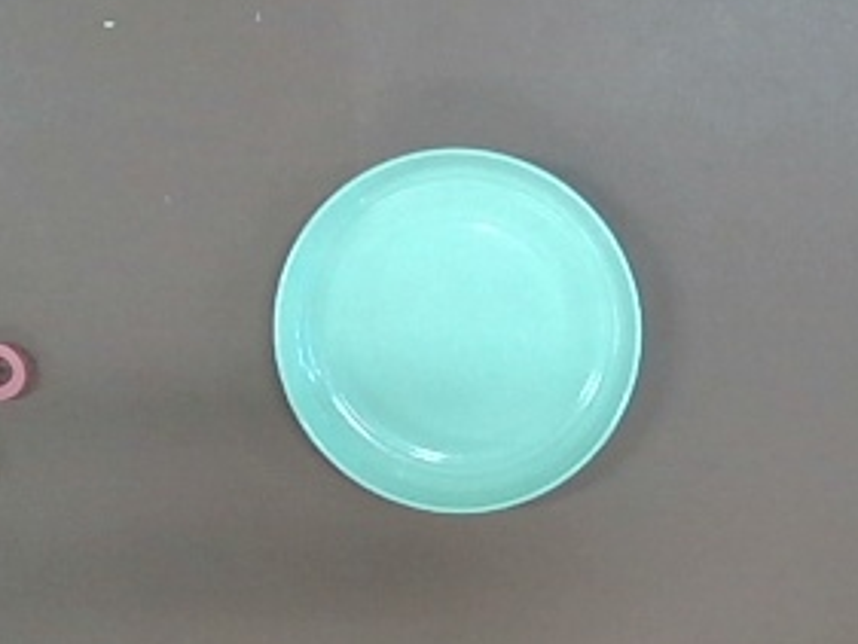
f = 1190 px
Q: what is distance of the mint green plate to the camera
I need it in millimetres.
A: Around 654 millimetres.
Q: Confirm or deny: the mint green plate is wider than 100 millimetres.
A: Yes.
